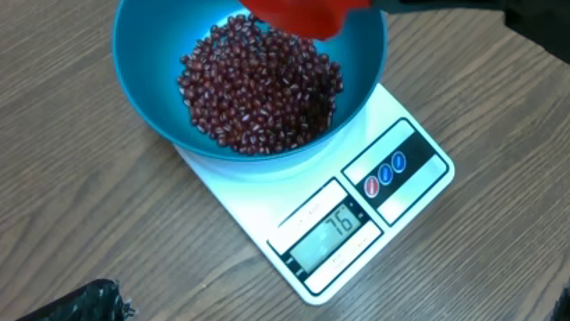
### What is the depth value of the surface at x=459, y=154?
approximately 36 centimetres

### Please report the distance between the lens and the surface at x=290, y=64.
approximately 33 centimetres

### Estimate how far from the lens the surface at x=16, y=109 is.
approximately 39 centimetres

